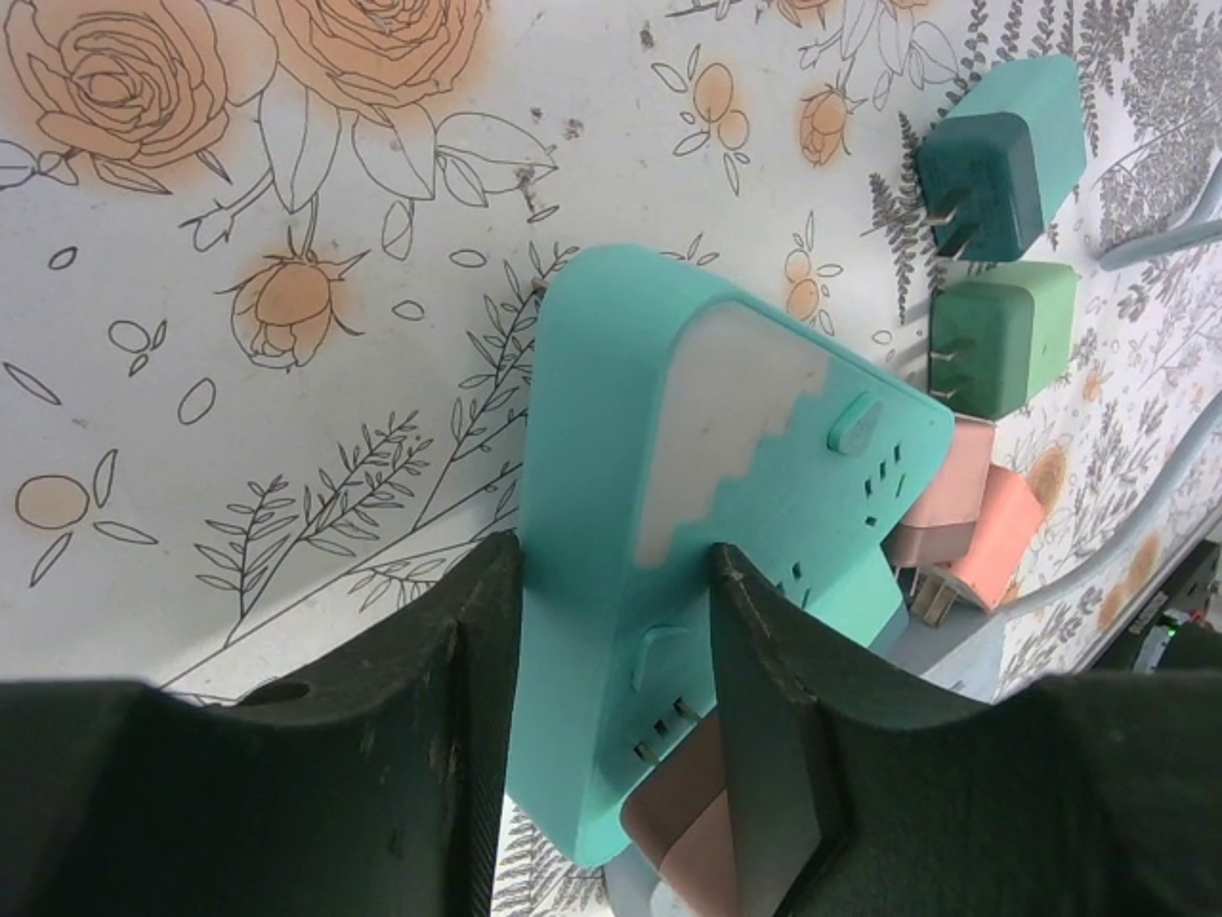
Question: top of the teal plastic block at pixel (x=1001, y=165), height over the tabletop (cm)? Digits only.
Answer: 2.7

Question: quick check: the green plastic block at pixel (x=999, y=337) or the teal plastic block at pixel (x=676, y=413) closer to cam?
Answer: teal plastic block

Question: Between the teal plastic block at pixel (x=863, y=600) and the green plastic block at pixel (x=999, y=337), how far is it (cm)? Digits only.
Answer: 9.2

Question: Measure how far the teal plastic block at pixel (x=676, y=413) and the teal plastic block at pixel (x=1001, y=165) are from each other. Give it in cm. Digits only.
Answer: 14.2

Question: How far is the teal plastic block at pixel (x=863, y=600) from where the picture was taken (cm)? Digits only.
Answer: 21.3

